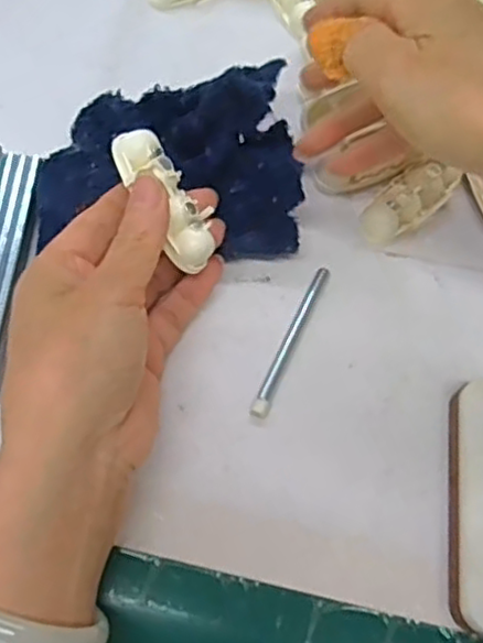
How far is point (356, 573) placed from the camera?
30.4 centimetres

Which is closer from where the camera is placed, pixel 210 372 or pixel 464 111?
pixel 464 111

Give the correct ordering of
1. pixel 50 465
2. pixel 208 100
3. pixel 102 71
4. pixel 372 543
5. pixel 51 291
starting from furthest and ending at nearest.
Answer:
1. pixel 102 71
2. pixel 208 100
3. pixel 372 543
4. pixel 51 291
5. pixel 50 465

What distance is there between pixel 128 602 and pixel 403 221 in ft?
0.68

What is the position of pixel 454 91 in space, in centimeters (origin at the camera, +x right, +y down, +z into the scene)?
(6.8, -7.4, 24.8)

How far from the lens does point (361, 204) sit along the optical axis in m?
0.37

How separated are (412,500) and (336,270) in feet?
0.35

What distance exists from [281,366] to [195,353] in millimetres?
38

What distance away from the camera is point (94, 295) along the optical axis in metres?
0.27

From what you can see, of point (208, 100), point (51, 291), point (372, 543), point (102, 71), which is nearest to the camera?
point (51, 291)

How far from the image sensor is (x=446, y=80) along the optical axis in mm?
249

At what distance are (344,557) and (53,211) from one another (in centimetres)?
19.2

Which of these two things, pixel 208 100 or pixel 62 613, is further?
pixel 208 100

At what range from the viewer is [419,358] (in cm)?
34.1

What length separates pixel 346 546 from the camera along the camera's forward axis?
307 millimetres

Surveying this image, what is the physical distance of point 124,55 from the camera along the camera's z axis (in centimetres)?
39.0

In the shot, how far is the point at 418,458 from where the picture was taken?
1.062 ft

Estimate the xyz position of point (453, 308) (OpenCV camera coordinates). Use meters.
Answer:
(0.096, -0.006, 0.353)

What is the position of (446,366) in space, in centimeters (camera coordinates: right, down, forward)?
(8.9, 2.0, 34.0)

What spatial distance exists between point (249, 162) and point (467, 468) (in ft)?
0.53

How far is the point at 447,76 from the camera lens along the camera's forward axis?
250 mm

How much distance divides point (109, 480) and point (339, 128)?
0.18m
